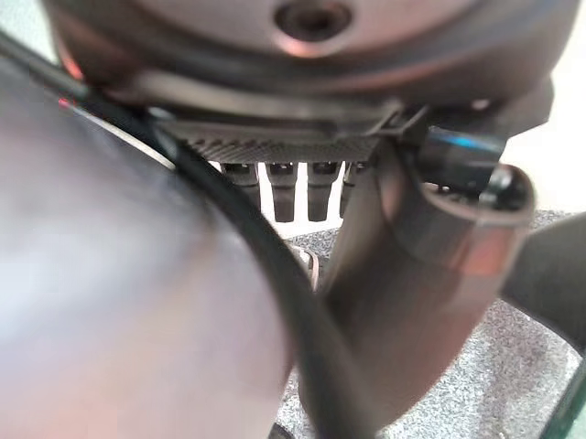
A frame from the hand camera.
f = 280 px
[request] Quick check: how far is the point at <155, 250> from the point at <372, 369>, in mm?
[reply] 62
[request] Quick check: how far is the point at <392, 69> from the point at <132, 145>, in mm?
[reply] 63
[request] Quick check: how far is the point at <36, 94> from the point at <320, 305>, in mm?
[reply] 97
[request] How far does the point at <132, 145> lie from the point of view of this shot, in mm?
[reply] 70
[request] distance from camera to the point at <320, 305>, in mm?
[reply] 78
